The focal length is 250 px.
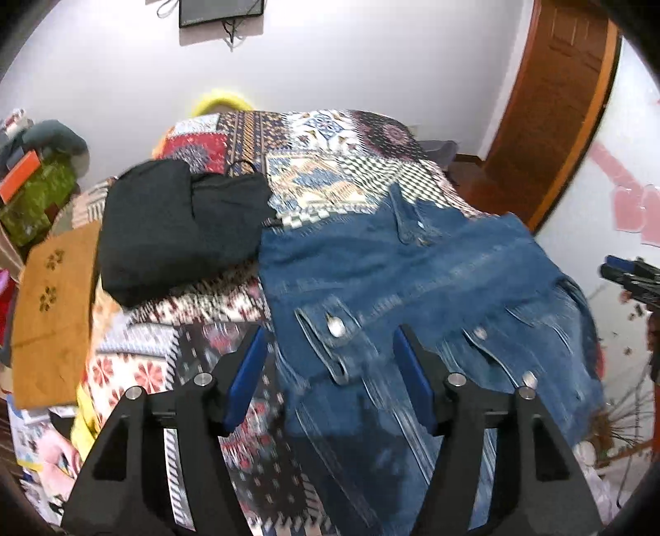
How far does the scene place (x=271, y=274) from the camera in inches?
11.59

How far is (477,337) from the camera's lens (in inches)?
10.61

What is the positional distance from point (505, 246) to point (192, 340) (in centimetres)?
47.5

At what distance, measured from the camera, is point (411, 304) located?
0.297 m

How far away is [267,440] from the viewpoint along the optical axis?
20.1 centimetres

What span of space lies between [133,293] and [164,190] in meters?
0.153

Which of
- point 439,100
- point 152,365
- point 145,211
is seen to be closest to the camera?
point 152,365

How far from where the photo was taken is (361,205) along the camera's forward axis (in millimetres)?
411

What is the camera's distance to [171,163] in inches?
13.38

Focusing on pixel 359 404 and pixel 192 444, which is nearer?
pixel 192 444

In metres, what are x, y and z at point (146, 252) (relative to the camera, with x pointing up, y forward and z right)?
(0.015, 0.236, -0.212)

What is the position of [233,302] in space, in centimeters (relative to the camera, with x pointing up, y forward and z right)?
(-4.4, 28.7, -11.6)

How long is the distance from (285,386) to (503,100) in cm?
235.9

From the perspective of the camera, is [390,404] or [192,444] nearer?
[192,444]

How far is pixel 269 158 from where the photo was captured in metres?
0.507

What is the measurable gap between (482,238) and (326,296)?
28.4cm

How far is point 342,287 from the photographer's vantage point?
12.15 inches
